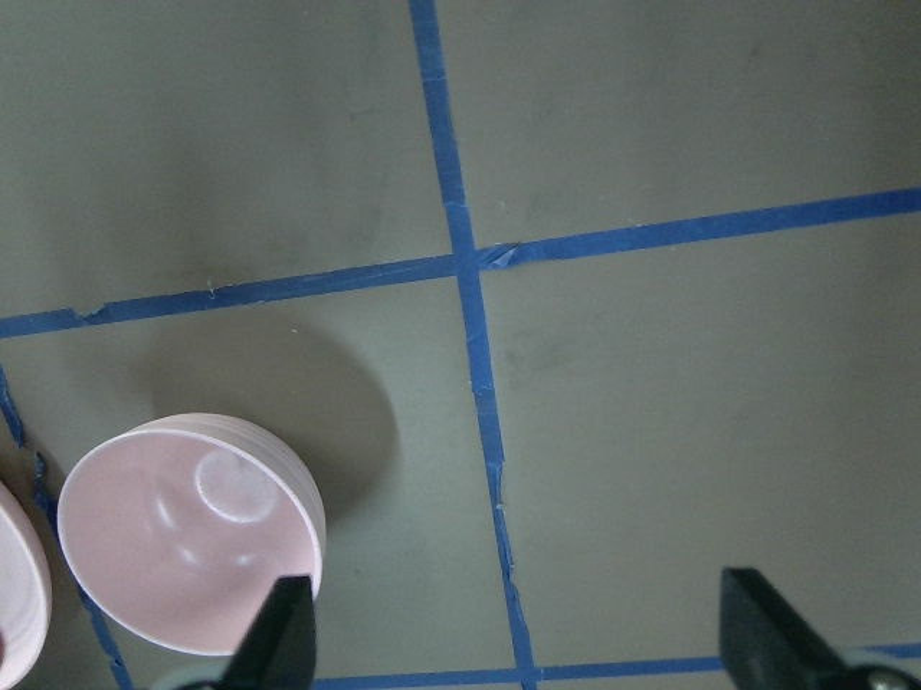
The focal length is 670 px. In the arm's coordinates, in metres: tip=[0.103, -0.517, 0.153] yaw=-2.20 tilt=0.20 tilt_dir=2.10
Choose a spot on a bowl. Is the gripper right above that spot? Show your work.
Bowl: at (193, 509)
Where the gripper would land: (518, 376)
Offset right in the picture: about -0.167 m
Offset up in the picture: about -0.073 m
Picture right, in the arm's axes = (cos(yaw), sin(yaw)) = (cos(-2.20), sin(-2.20)) = (-0.589, -0.808)
Picture up, in the arm's axes = (-sin(yaw), cos(yaw)) = (0.808, -0.589)
Move = offset right * picture right + offset up * picture up = -0.167 * (-0.589, -0.808) + (-0.073) * (0.808, -0.589) = (0.039, 0.178) m
Goal = tip + move = (0.103, -0.517) + (0.039, 0.178) = (0.142, -0.339) m
Distance to move = sqrt(0.039^2 + 0.178^2) = 0.182 m
Lined up (within 0.02 m)? 0.182 >= 0.02, so no
